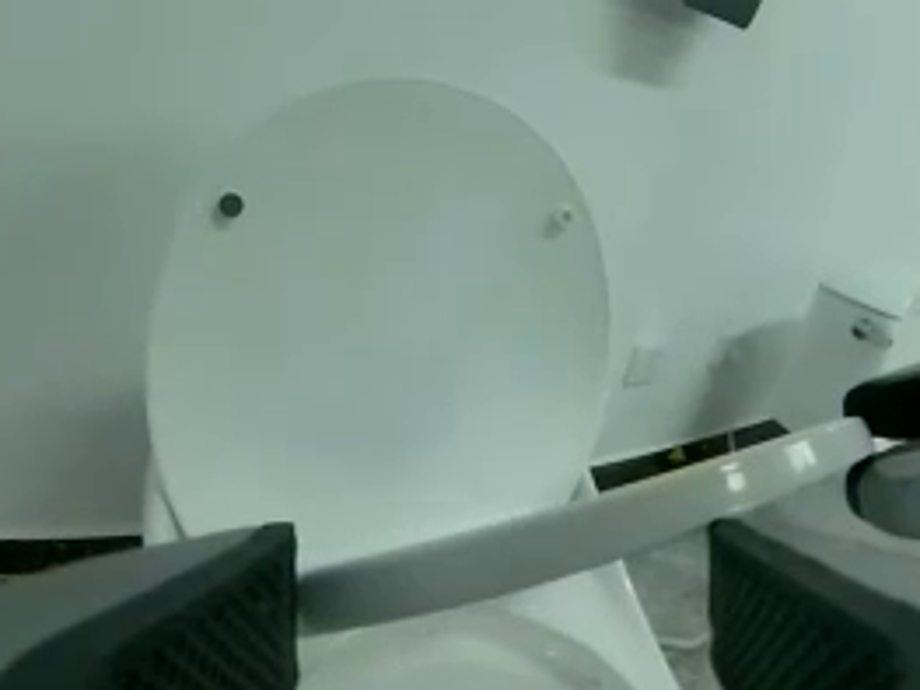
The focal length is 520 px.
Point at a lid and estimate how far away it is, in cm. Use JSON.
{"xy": [383, 309], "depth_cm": 38.0}
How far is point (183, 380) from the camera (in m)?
0.316
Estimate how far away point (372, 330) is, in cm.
37.9
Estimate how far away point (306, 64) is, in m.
0.550
